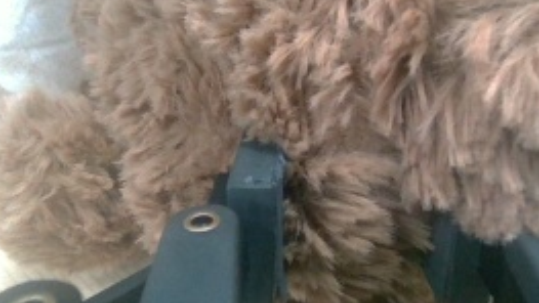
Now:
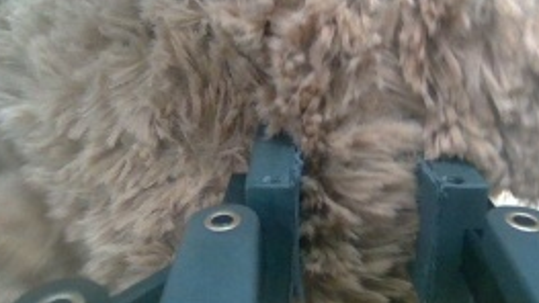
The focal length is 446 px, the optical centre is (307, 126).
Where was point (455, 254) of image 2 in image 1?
on the gripper
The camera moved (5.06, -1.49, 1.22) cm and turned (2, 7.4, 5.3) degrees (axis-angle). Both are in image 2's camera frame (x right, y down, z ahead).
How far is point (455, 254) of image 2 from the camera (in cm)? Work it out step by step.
In image 1: it moves with the camera, so can't triangulate
Depth by eye ≈ 7.9 cm
